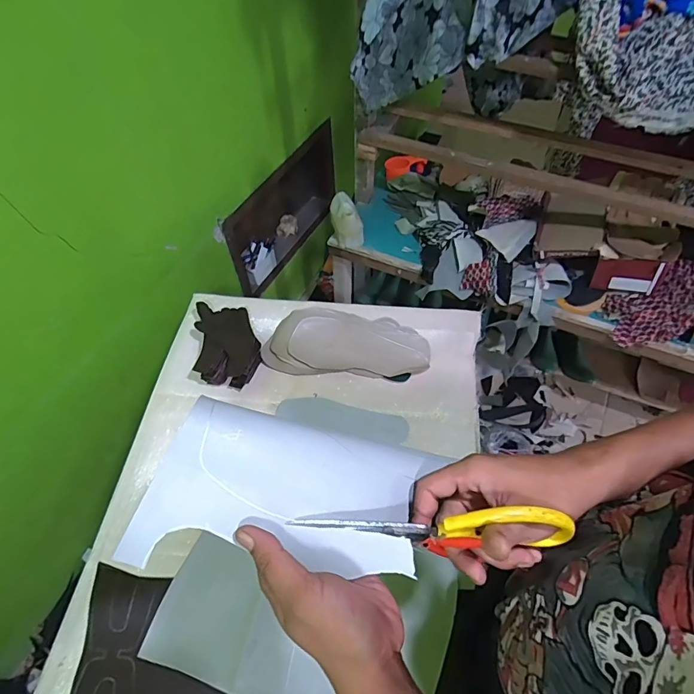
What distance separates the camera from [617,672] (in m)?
0.263

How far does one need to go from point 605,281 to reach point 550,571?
876 mm

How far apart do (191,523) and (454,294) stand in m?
0.918

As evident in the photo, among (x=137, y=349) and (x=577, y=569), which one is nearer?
(x=577, y=569)

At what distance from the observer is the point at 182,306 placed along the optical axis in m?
1.179

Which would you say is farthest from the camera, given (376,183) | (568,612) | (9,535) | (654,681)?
(376,183)

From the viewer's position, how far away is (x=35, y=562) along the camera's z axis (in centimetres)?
109.6

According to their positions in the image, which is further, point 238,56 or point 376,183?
point 376,183

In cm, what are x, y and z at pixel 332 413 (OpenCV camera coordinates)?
(-2.6, 11.9, 79.8)

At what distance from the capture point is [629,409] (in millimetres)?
1504

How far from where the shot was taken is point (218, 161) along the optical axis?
3.924ft

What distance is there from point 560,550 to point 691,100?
0.798 m

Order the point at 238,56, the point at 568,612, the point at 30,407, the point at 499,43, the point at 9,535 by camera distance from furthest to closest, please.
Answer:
the point at 238,56 > the point at 9,535 > the point at 30,407 > the point at 499,43 > the point at 568,612

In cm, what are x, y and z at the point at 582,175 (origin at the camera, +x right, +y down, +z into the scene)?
(58.7, -42.7, 110.4)

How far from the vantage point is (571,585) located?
0.315 metres

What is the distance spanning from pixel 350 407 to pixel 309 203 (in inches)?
47.94

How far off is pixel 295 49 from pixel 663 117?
3.102 feet

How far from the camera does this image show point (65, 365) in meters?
0.928

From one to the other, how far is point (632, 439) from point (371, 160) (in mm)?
937

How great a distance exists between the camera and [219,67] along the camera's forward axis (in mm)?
1074

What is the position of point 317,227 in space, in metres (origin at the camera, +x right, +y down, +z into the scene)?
(-0.112, -0.453, 1.674)

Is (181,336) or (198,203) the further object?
(198,203)

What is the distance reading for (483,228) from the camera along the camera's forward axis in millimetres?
1099
